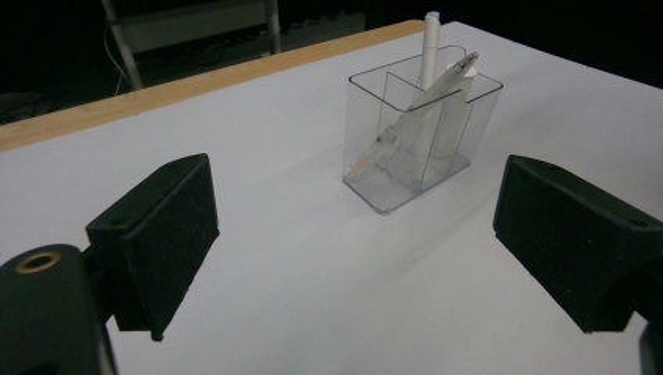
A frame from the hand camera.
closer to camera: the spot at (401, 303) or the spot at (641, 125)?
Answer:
the spot at (401, 303)
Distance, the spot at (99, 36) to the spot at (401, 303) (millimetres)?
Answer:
1802 millimetres
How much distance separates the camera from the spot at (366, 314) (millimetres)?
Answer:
226 millimetres
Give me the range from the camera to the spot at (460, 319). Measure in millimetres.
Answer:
226 millimetres
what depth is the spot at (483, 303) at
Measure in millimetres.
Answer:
234 millimetres
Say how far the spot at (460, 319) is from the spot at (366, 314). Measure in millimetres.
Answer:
63 millimetres
